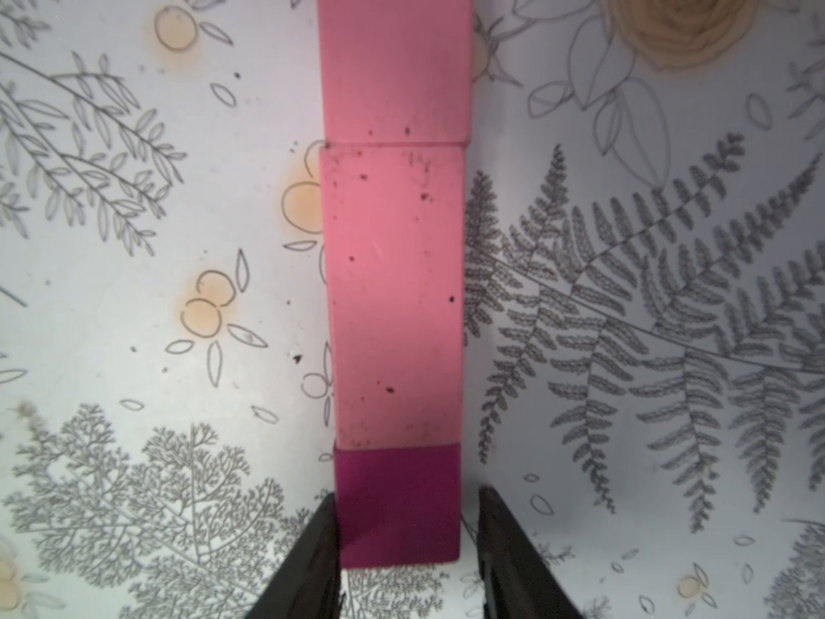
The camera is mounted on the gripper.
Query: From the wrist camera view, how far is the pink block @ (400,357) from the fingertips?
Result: 0.05 meters
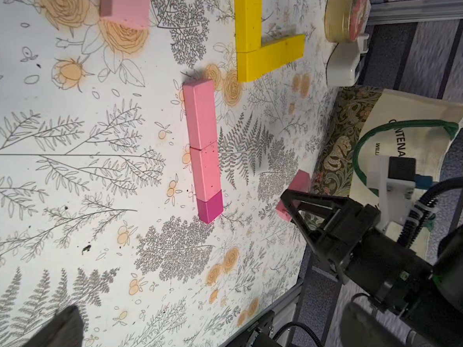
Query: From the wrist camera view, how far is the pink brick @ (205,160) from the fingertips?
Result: 0.19 meters
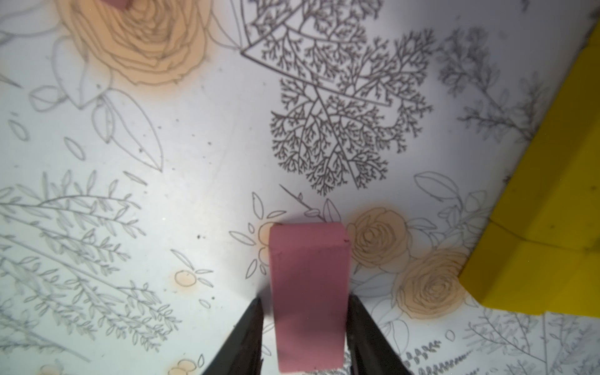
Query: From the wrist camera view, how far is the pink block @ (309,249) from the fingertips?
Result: 0.04 meters
